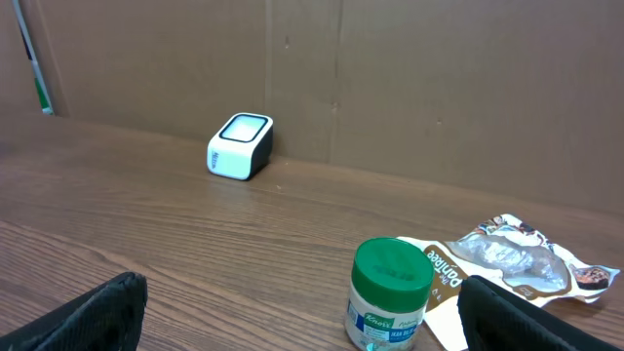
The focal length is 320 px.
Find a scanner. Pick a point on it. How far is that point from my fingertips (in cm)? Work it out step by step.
Where the fingertips would meet: at (308, 290), depth ≈ 9.5 cm
Scanner: at (240, 146), depth ≈ 55.4 cm
Ahead = object depth - fingertip depth = 55.4 - 9.5 = 45.9 cm
Right of the fingertips ≈ -12.1 cm
Down from the fingertips ≈ -8.3 cm
Total distance = sqrt(ahead^2 + right^2 + down^2) = sqrt(45.9^2 + (-12.1)^2 + (-8.3)^2) = 48.2 cm
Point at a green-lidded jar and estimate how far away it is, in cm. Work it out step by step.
Location: (391, 292)
Edges: (349, 289), (427, 301)
Size in pixels = sqrt((427 - 349)^2 + (301 - 289)^2) = 79 px
Actual size ≈ 6.2 cm
Distance from the camera = focal length * actual size / size in pixels = 320 * 6.2 / 79 = 25.1 cm
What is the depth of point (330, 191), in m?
0.550
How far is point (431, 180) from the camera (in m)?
0.611
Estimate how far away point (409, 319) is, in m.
0.249
